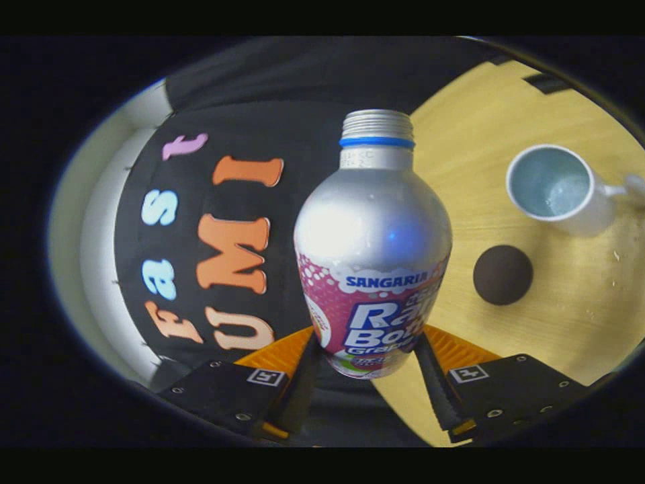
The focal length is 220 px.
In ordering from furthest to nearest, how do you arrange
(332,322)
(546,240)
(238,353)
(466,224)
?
(238,353) → (466,224) → (546,240) → (332,322)

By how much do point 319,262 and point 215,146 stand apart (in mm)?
833

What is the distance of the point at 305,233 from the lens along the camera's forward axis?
0.072m

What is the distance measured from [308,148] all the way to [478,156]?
1.871ft

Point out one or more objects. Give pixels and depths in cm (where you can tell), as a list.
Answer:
- wooden table [596, 303]
- white cup [558, 187]
- round dark coaster [502, 275]: 17.0 cm
- bottle [373, 248]: 5.9 cm

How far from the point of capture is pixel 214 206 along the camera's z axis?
0.615m

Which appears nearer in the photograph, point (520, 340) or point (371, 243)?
point (371, 243)

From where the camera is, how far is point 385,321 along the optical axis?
7.2 centimetres

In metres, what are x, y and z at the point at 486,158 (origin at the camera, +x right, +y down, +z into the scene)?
(0.202, -0.148, 0.184)

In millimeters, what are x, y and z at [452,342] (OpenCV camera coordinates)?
(67, 74, 84)

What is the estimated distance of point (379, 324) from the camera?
0.073m

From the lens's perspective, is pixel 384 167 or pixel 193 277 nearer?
pixel 384 167

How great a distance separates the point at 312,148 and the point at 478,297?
707 mm

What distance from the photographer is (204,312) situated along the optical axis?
0.591 m

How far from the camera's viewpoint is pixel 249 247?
620mm

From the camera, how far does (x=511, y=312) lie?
5.57 inches

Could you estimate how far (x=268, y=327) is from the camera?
0.606 meters

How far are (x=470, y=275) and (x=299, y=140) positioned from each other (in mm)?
714
